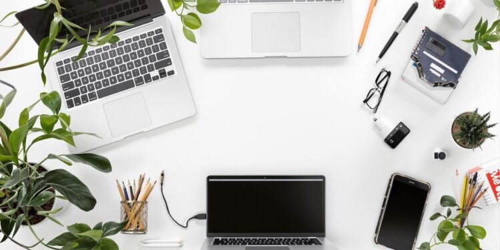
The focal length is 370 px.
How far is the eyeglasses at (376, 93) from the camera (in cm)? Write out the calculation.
Opposite edges: (389, 70), (369, 108)
Actual size across the view ~ 12.7 cm
Size in the image = sqrt((389 - 369)**2 + (108 - 70)**2) = 43 px
Depth = focal length * actual size / size in the image = 370 * 12.7 / 43 = 109.3 cm
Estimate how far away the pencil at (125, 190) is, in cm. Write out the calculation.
Opposite edges: (122, 181), (128, 200)
Actual size across the view ~ 5.8 cm
Size in the image = sqrt((128 - 122)**2 + (200 - 181)**2) = 20 px
Depth = focal length * actual size / size in the image = 370 * 5.8 / 20 = 107.3 cm
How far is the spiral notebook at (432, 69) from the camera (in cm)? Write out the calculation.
Opposite edges: (411, 52), (458, 82)
Actual size across the view ~ 16.0 cm
Size in the image = sqrt((458 - 411)**2 + (82 - 52)**2) = 56 px
Depth = focal length * actual size / size in the image = 370 * 16.0 / 56 = 105.7 cm
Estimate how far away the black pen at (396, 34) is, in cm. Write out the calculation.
Opposite edges: (417, 2), (375, 61)
Actual size across the view ~ 21.1 cm
Size in the image = sqrt((417 - 375)**2 + (61 - 2)**2) = 72 px
Depth = focal length * actual size / size in the image = 370 * 21.1 / 72 = 108.4 cm
